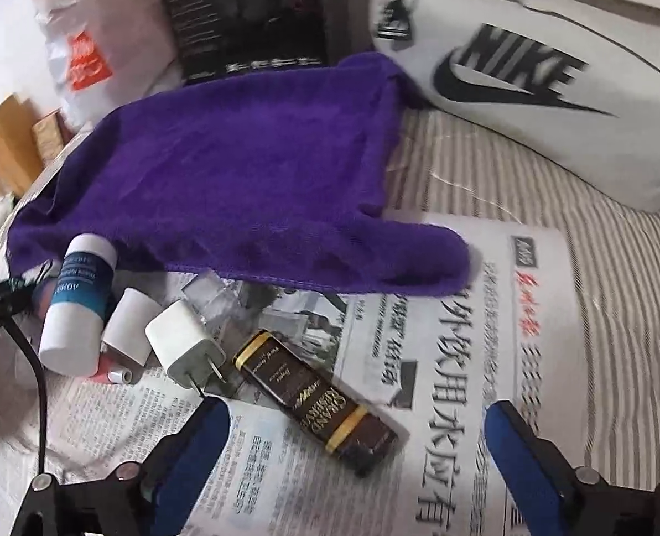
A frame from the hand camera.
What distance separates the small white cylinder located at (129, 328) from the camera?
14.7 cm

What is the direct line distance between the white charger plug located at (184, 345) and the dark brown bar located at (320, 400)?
6.3 cm

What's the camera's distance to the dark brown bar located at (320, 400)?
12.8 cm

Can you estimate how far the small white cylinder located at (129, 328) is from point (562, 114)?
30.0 cm

